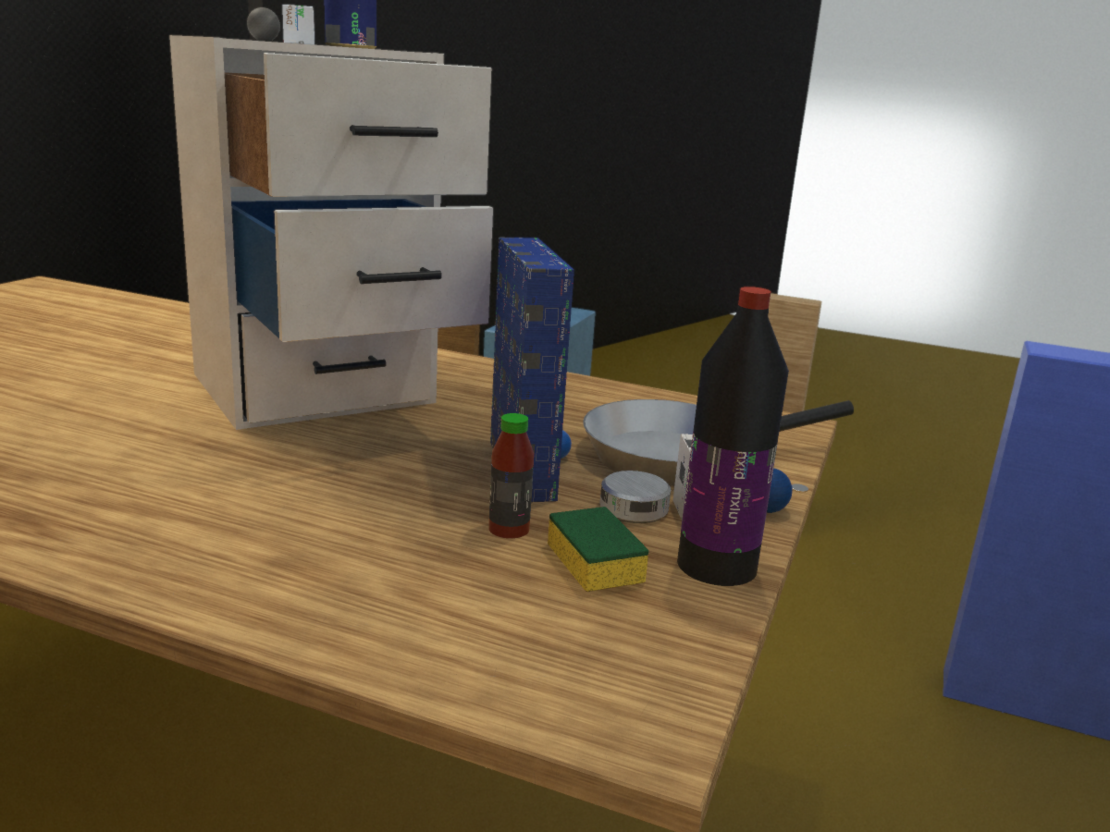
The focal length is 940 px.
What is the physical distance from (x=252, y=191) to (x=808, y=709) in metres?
1.608

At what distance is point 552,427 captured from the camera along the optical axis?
1.135m

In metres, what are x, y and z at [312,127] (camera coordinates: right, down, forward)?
(-0.277, -0.329, 1.073)

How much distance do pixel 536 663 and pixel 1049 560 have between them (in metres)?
1.604

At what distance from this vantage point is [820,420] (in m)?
1.366

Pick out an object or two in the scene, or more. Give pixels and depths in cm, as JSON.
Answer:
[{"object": "bottle", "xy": [511, 479], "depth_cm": 104.7}]

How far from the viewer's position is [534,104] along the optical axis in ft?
13.144

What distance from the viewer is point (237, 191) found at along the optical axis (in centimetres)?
147.6

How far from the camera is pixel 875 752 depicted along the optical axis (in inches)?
79.46

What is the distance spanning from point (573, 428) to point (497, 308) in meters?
0.246

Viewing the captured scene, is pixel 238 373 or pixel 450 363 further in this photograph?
pixel 450 363

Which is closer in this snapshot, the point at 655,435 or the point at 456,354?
the point at 655,435

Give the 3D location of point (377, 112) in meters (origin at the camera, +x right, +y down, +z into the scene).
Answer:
(-0.208, -0.357, 1.107)

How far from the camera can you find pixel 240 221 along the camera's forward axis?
1.219 meters

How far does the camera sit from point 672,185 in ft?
16.078

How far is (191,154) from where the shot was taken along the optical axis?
133.4 centimetres

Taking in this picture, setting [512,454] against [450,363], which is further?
[450,363]

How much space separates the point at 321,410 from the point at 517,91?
2.885 metres
